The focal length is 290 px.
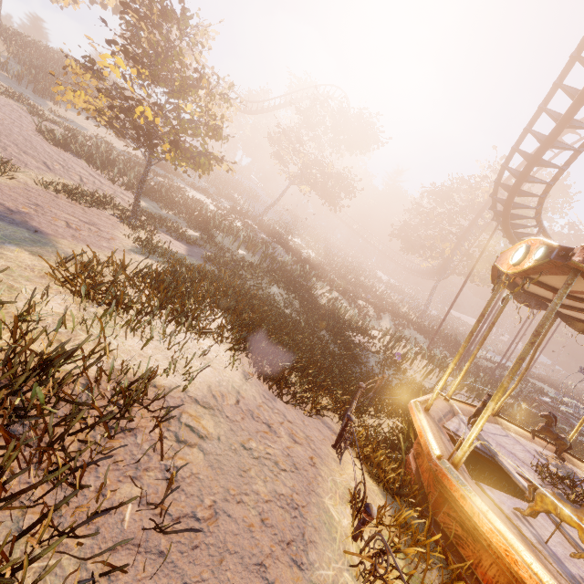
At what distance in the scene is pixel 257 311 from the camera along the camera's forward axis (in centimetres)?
862

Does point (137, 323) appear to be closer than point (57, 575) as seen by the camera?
No

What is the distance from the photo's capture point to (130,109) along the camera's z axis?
27.8 feet

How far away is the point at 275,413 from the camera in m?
5.07

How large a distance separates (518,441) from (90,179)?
18.9m

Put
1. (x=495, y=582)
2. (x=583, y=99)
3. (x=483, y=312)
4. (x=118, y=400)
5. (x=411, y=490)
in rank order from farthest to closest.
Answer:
(x=583, y=99) > (x=483, y=312) > (x=411, y=490) > (x=495, y=582) > (x=118, y=400)

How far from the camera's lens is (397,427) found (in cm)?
870

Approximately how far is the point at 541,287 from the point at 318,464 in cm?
538

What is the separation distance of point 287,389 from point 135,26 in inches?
497

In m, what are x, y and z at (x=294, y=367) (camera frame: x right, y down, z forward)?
(0.05, 1.81, 7.02)

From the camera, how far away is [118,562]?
2.00 m

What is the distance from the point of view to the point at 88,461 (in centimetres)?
228

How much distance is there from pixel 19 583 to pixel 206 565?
119 centimetres

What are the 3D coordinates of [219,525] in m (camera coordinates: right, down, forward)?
(-0.64, 2.06, 2.59)

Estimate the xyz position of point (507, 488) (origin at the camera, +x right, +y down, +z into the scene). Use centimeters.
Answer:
(606, 552, 820)

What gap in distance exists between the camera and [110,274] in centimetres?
593

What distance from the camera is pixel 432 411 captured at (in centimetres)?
649

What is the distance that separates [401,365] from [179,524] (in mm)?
12555

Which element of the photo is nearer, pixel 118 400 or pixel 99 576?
pixel 99 576

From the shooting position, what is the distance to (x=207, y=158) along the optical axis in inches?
399

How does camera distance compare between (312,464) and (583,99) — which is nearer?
(312,464)

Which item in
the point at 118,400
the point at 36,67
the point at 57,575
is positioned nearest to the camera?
the point at 57,575

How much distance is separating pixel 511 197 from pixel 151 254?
1592 cm
